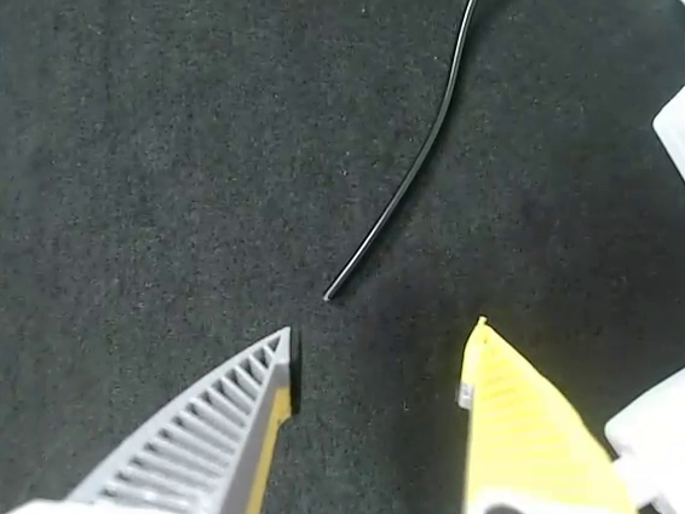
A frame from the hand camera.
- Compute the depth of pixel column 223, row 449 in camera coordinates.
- 8.9 cm.
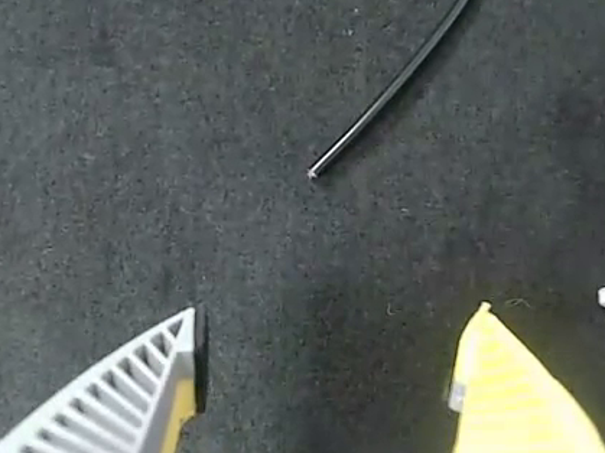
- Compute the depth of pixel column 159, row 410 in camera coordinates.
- 10.0 cm.
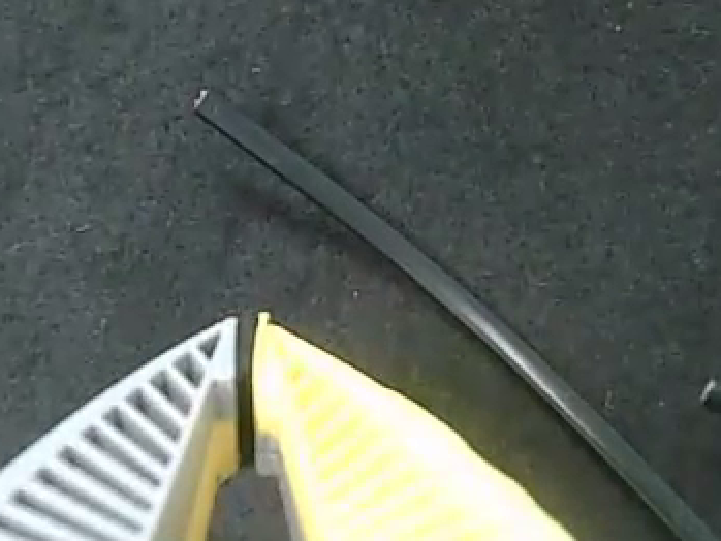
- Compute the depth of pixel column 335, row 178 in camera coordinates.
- 17.7 cm.
